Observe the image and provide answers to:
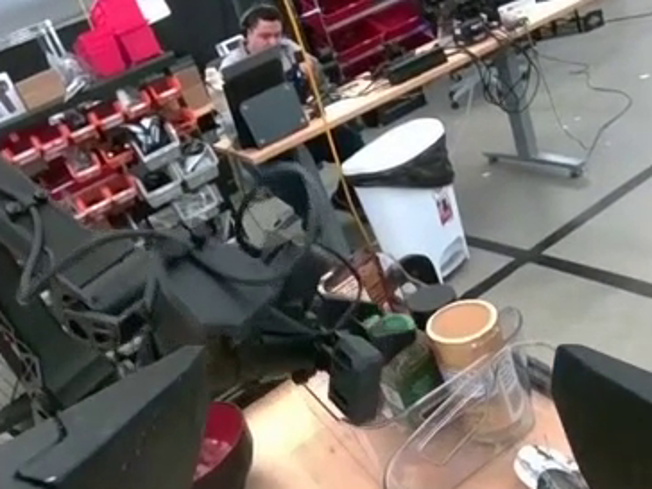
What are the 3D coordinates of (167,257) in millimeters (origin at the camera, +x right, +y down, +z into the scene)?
(-97, 8, 355)

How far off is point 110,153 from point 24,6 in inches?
128.96

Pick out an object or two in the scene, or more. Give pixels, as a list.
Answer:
- seated person (267,33)

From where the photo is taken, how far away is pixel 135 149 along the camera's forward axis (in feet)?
7.12

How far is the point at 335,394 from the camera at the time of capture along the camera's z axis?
40.3 cm

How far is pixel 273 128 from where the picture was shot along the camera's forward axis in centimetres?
231.5

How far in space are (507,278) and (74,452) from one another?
7.711 ft

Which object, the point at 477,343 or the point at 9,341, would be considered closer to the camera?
the point at 477,343

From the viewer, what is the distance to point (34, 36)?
4385 millimetres

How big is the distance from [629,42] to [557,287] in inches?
121.59

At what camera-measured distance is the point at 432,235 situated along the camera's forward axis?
7.733 ft

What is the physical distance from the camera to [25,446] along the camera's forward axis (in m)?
0.07

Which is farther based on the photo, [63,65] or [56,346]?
[63,65]

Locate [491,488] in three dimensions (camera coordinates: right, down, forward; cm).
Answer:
(13.2, 19.4, 45.4)

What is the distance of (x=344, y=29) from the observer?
190.76 inches

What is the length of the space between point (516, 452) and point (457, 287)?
192.6 cm

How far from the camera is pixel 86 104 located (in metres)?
2.12

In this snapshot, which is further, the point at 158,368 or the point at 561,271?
the point at 561,271
